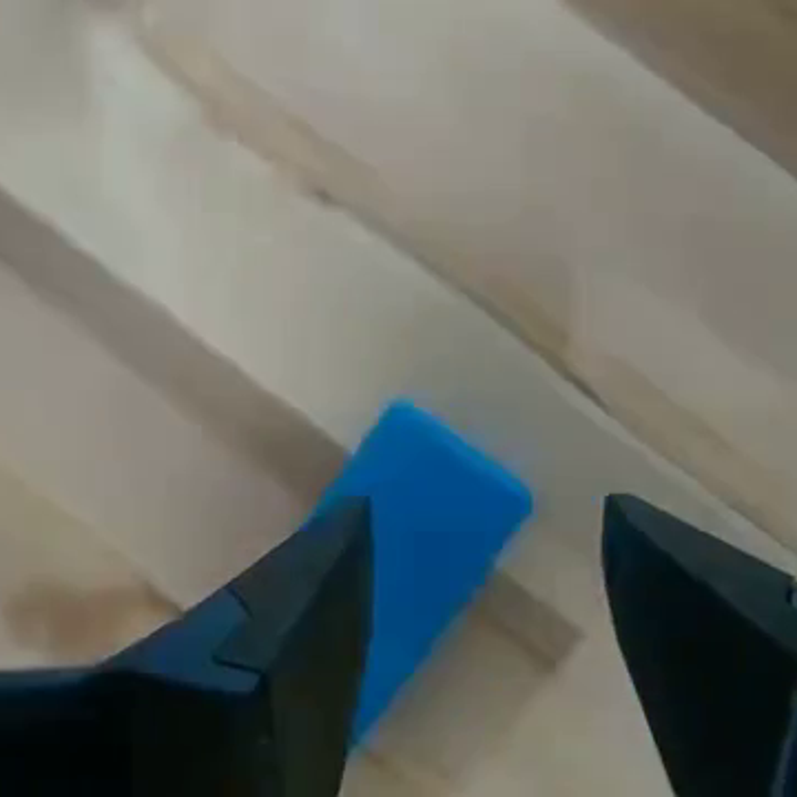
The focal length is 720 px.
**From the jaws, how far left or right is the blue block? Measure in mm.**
7 left

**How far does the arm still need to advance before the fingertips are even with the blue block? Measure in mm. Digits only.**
12

